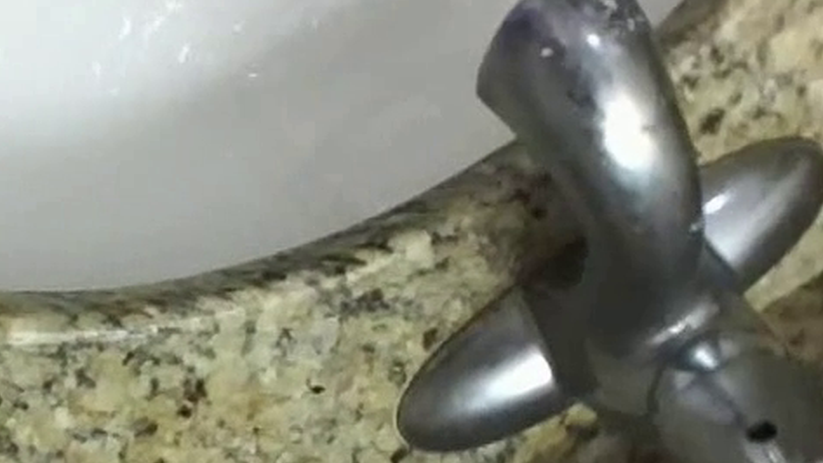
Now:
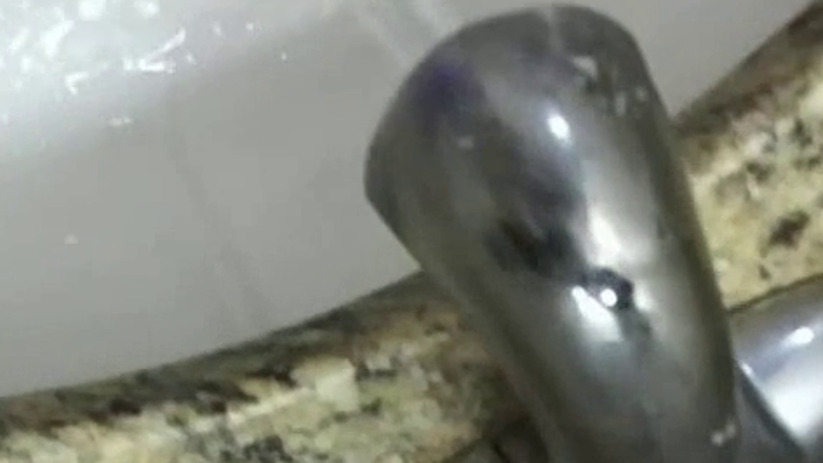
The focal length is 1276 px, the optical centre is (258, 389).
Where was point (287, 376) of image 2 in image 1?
[385, 245]
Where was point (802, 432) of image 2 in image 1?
[733, 261]
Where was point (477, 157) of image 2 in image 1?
[551, 62]
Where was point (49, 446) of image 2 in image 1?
[226, 305]
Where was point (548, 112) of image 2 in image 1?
[588, 33]
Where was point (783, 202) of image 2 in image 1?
[708, 102]
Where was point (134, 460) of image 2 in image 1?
[283, 312]
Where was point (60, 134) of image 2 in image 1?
[162, 102]
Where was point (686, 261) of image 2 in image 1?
[669, 119]
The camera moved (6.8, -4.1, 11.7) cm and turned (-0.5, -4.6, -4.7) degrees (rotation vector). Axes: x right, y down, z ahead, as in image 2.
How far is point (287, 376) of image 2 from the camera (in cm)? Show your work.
Match in image 1: (385, 245)
Lens distortion: small
Without the rotation = (385, 245) rotated by (0.5, 4.6, 4.7) degrees = (502, 247)
Parallax in x = 502 − 287 = 215 px
Pixels from centre = 502 − 258 = 244 px
Depth = (focal length × move right − pixels from centre × move ahead) ÷ parallax = (1276 × 6.8 − 244 × 11.7) ÷ 215 = (8676.8 − 2854.8) ÷ 215 = 5822 ÷ 215 = 27.1 cm
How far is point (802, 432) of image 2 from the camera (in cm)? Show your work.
Match in image 1: (733, 261)
Lens distortion: small
Without the rotation = (733, 261) rotated by (0.5, 4.6, 4.7) degrees = (864, 290)
Parallax in y = 290 − 432 = -142 px
Pixels from centre = 290 − 389 = -99 px
Depth = (focal length × move down − pixels from centre × move ahead) ÷ parallax = (1276 × (-4.1) − (-99) × 11.7) ÷ (-142) = (-5231.6 − (-1158.3)) ÷ (-142) = -4073.3 ÷ (-142) = 28.7 cm
